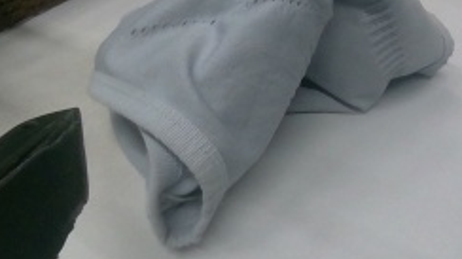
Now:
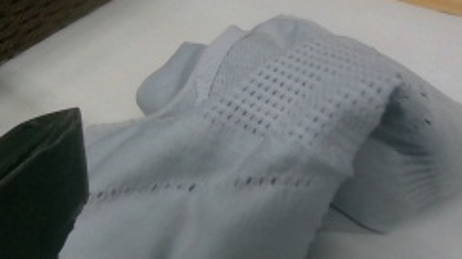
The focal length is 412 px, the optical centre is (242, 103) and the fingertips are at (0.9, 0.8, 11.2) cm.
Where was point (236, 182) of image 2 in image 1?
[247, 4]
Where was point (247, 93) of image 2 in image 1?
out of view
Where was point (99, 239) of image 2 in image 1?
[144, 54]
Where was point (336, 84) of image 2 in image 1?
out of view
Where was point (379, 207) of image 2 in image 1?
[356, 74]
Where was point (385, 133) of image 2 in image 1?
out of view
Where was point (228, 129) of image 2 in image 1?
out of view
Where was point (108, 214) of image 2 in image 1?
[150, 42]
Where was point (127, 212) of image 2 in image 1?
[164, 39]
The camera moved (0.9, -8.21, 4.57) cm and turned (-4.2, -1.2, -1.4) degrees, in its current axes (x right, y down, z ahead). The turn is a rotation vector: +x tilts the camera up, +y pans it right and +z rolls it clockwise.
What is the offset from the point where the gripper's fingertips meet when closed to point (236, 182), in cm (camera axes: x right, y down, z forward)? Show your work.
Same point in image 1: (247, 4)
Lens distortion: small
Without the rotation = (247, 4) rotated by (4.2, 1.2, 1.4) degrees = (259, -28)
Shift in y = -28 - 182 = -210 px
Pixels from centre = -28 - 103 = -131 px
Depth = (focal length × move down - pixels from centre × move ahead) / shift = (412 × (-8.21) - (-131) × 4.57) / (-210) = (-3382.52 - (-598.67)) / (-210) = -2783.85 / (-210) = 13.3 cm
Right of the camera = (x - centre x) × depth / focal length = (236 - 242) × 13.3 / 412 = -0.2 cm
Down from the camera = (y - centre y) × depth / focal length = (182 - 103) × 13.3 / 412 = 2.6 cm
Offset = (right, down, depth) - fingertips = (-0.2, 2.6, 13.3) - (0.9, 0.8, 11.2) = (-1.1, 1.8, 2.1) cm
Between the fingers? no
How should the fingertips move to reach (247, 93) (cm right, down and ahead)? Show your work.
Same point in image 1: out of view, so can't triangulate
Depth ≈ 14.6 cm
Right of the camera = (x - centre x) × depth / focal length = (247 - 242) × 14.6 / 412 = 0.2 cm
Down from the camera = (y - centre y) × depth / focal length = (93 - 103) × 14.6 / 412 = -0.4 cm
Offset = (right, down, depth) - fingertips = (0.2, -0.4, 14.6) - (0.9, 0.8, 11.2) = (-0.7, -1.2, 3.4) cm
Between the fingers? no
